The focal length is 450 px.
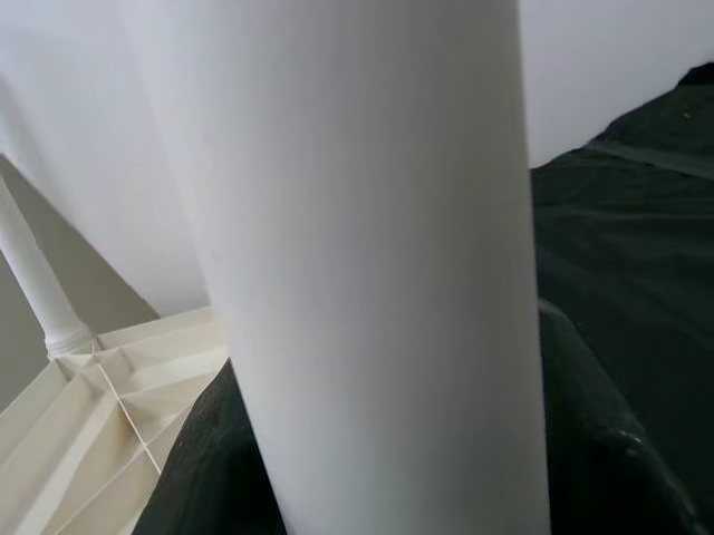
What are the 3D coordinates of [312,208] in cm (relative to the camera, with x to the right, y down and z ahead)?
(-0.5, -0.6, 5.0)

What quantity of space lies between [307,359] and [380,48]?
0.037m

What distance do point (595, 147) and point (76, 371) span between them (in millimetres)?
567

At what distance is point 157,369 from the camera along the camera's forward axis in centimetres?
35.3

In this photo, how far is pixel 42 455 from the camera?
293 mm

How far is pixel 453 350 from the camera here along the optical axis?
5.5cm

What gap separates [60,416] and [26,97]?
0.292 meters

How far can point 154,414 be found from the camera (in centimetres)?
34.3

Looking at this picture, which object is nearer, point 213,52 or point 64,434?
point 213,52

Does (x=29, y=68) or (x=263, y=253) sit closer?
(x=263, y=253)

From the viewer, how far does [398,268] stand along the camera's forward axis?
52mm

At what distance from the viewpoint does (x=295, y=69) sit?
0.152 ft

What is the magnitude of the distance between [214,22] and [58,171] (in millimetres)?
513

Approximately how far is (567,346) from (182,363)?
13.33 inches

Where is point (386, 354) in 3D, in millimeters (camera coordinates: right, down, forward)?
(3, 12, 55)

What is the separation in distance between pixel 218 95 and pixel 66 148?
0.495 m

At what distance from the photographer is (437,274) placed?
0.173 feet

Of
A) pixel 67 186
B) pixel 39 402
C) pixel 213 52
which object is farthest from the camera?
pixel 67 186

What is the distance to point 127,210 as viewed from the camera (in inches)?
20.19

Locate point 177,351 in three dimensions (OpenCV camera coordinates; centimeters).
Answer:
(-14.3, 7.3, 35.6)

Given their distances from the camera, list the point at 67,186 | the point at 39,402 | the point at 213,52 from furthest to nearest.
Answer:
the point at 67,186 → the point at 39,402 → the point at 213,52

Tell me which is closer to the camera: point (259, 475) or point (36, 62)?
point (259, 475)

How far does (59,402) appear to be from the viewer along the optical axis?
1.026ft
